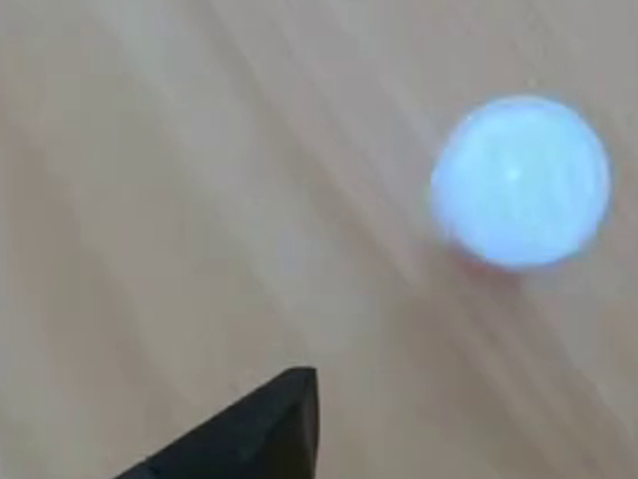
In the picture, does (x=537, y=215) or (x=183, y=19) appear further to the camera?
(x=183, y=19)

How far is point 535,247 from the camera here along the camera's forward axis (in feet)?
0.355

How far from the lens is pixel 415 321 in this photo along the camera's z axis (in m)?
0.171

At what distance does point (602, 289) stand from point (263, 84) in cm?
9.3

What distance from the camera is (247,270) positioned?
0.587ft

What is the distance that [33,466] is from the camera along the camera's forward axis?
0.599ft

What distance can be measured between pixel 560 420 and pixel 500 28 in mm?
92

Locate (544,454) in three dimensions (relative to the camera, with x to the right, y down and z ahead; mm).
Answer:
(51, 49, 163)

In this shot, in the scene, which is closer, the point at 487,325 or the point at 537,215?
the point at 537,215

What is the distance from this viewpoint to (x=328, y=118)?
0.179 m

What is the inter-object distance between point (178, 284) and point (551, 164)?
0.331 feet

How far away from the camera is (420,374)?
0.170 m

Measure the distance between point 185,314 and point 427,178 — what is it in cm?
6.5

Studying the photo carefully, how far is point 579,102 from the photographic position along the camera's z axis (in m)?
0.169

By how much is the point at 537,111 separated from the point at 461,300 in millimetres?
68

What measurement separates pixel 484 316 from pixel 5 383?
11.4cm

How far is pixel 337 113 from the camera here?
17.9 cm

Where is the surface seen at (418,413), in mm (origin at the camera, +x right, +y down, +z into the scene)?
(23, 40, 169)

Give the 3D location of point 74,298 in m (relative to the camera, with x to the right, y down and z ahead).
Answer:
(-0.057, 0.014, 0.185)

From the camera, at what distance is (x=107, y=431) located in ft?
0.592

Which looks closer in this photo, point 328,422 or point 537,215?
point 537,215
